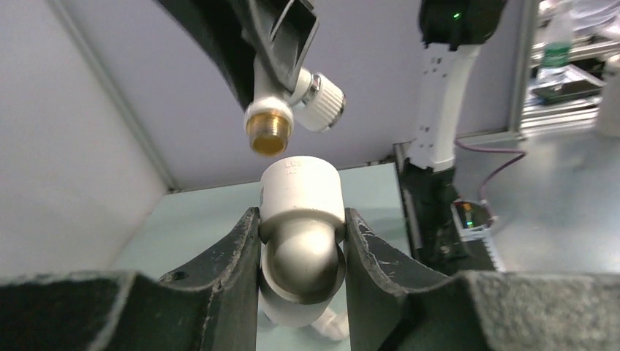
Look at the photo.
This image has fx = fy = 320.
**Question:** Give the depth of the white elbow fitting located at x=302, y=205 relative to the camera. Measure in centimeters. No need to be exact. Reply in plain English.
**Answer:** 12 centimeters or so.

